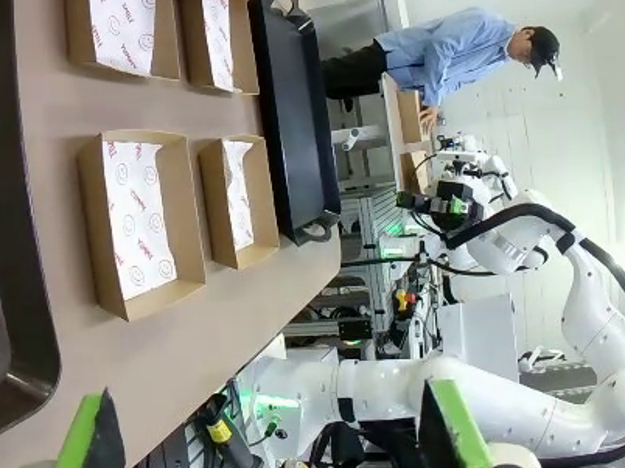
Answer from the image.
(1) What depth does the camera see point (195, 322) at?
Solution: about 0.569 m
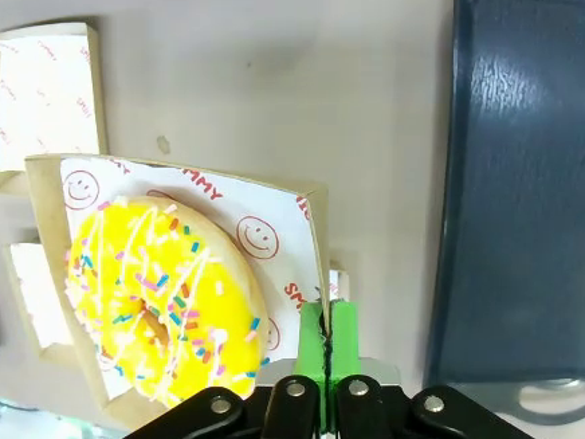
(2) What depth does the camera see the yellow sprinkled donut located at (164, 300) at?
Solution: about 0.154 m
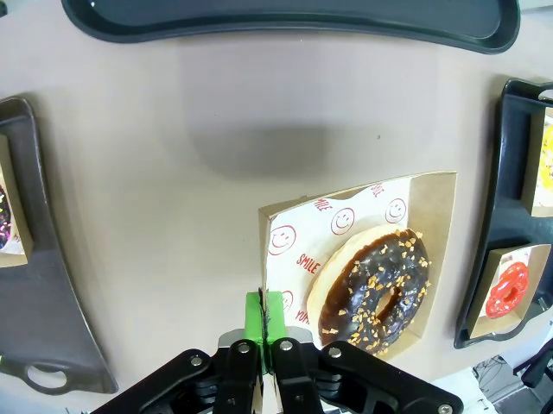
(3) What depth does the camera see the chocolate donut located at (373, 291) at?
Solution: about 0.161 m
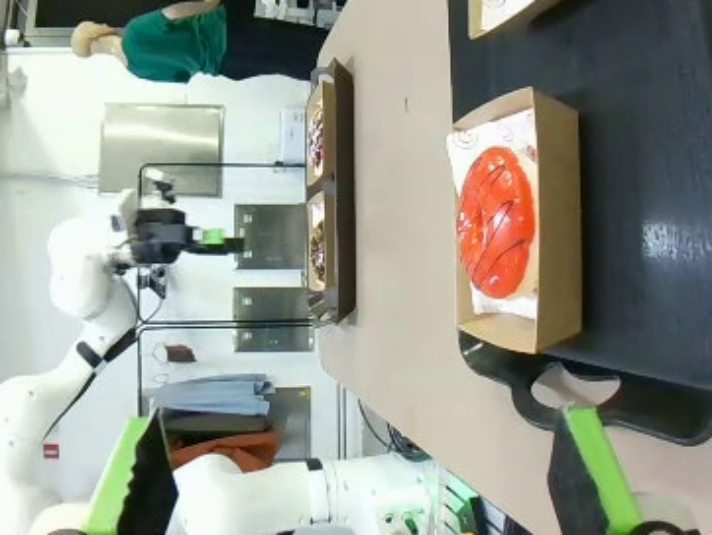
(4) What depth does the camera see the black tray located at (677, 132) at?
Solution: about 0.294 m
